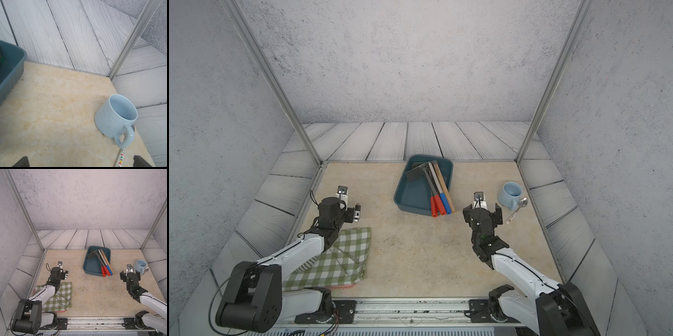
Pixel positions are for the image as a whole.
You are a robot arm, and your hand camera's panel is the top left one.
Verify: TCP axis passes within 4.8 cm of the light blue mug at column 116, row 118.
No

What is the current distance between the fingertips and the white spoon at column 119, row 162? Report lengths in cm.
The fingertips are 21.8 cm from the white spoon at column 119, row 162.

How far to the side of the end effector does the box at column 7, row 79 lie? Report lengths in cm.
Probably 17.0 cm left.

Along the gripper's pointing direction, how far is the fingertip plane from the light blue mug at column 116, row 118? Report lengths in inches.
Around 6.1 in forward.

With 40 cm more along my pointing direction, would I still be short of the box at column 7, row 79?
No

